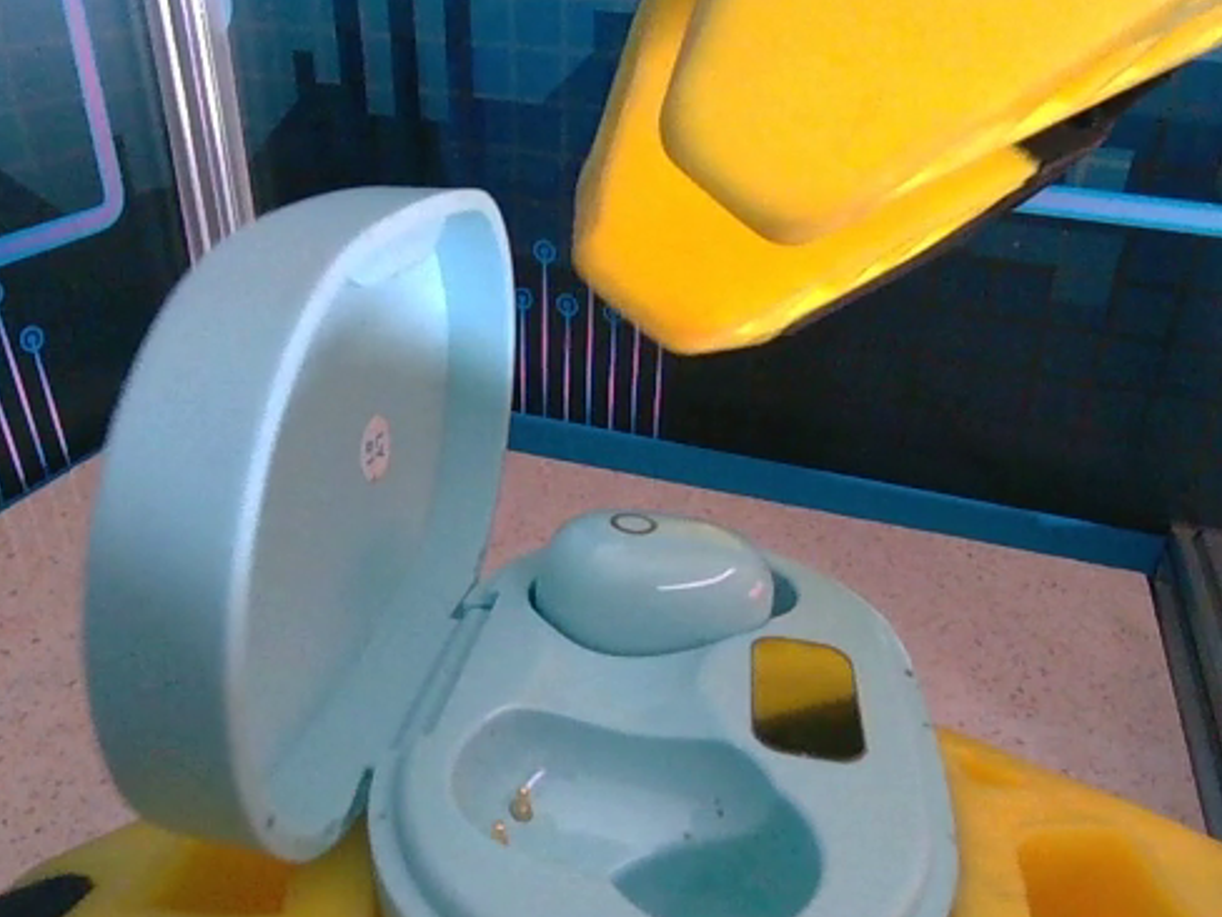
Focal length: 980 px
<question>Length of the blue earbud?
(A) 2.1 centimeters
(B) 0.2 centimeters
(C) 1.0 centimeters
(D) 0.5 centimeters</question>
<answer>A</answer>
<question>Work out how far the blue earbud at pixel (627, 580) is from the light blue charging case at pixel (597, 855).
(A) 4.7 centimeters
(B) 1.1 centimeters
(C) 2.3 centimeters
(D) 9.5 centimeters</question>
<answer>C</answer>
